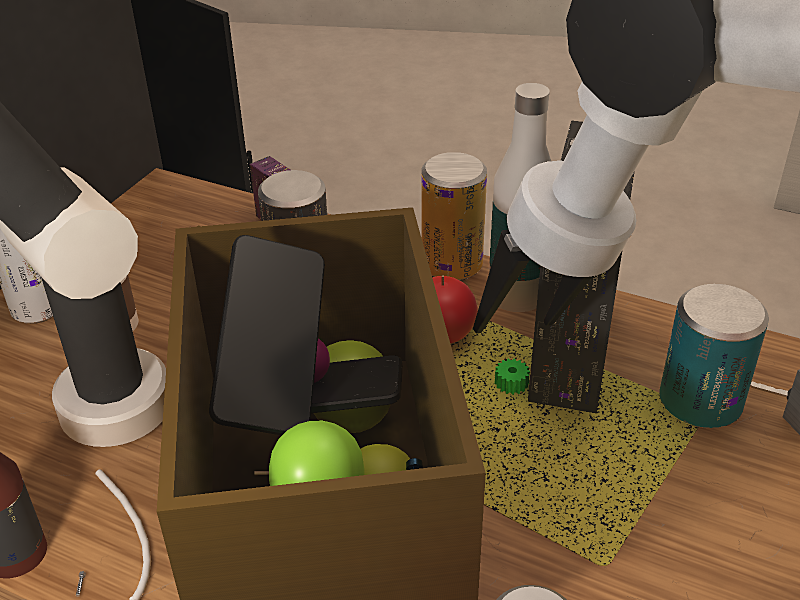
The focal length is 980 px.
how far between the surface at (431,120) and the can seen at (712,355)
approx 242.2 centimeters
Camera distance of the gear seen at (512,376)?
89.5 centimeters.
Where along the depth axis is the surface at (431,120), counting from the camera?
The surface at (431,120) sits about 314.2 centimeters away.
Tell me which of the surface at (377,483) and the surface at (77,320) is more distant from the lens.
The surface at (77,320), by depth.
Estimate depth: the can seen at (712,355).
Roughly 80.6 centimeters from the viewpoint.
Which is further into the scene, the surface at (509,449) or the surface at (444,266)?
The surface at (444,266), I'd say.
